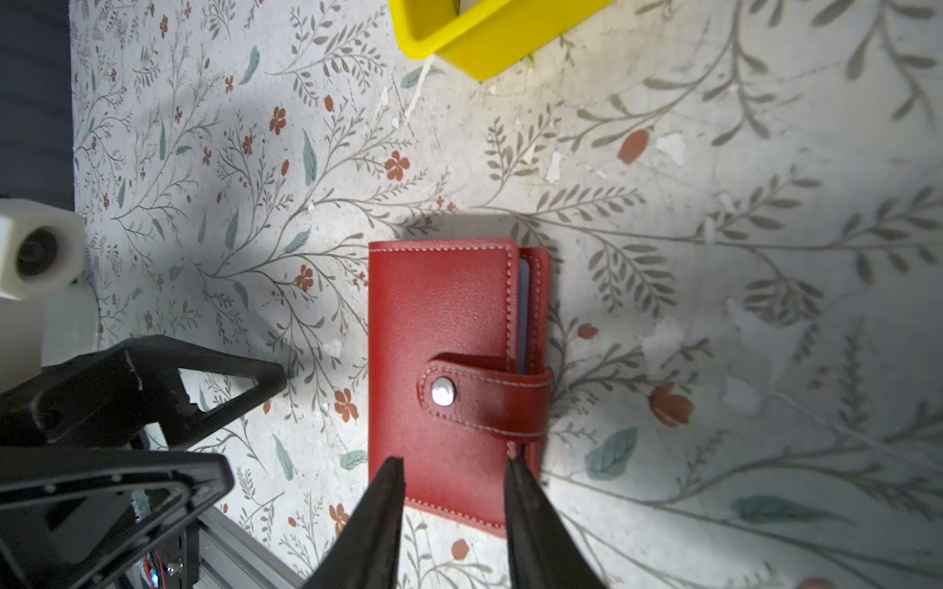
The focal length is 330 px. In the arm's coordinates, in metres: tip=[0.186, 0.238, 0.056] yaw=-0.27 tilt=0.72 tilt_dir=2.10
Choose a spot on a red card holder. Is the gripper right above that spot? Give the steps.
Red card holder: pixel (443, 287)
Spot straight below the gripper: (489, 441)
Gap right in the picture ~ -0.018 m
Gap up in the picture ~ 0.050 m
Picture right, in the arm's axes = (cos(yaw), sin(yaw)) = (cos(-0.27), sin(-0.27)) = (0.964, -0.267)
Picture up, in the arm's axes = (-sin(yaw), cos(yaw)) = (0.267, 0.964)
Move = gap right * picture right + gap up * picture up = -0.018 * (0.964, -0.267) + 0.050 * (0.267, 0.964) = (-0.004, 0.053) m
New position = tip + move = (0.186, 0.238) + (-0.004, 0.053) = (0.182, 0.291) m
Distance to move = sqrt((-0.004)**2 + 0.053**2) = 0.053 m
Lined up (within 0.02 m)? 0.053 >= 0.02, so no
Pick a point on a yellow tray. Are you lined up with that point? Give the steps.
Yellow tray: pixel (479, 50)
Spot straight below the gripper: (489, 441)
Gap right in the picture ~ -0.001 m
Gap up in the picture ~ 0.126 m
Picture right, in the arm's axes = (cos(yaw), sin(yaw)) = (cos(-0.27), sin(-0.27)) = (0.964, -0.267)
Picture up, in the arm's axes = (-sin(yaw), cos(yaw)) = (0.267, 0.964)
Move = gap right * picture right + gap up * picture up = -0.001 * (0.964, -0.267) + 0.126 * (0.267, 0.964) = (0.033, 0.122) m
New position = tip + move = (0.186, 0.238) + (0.033, 0.122) = (0.219, 0.360) m
Distance to move = sqrt(0.033**2 + 0.122**2) = 0.126 m
Lined up (within 0.02 m)? 0.126 >= 0.02, so no
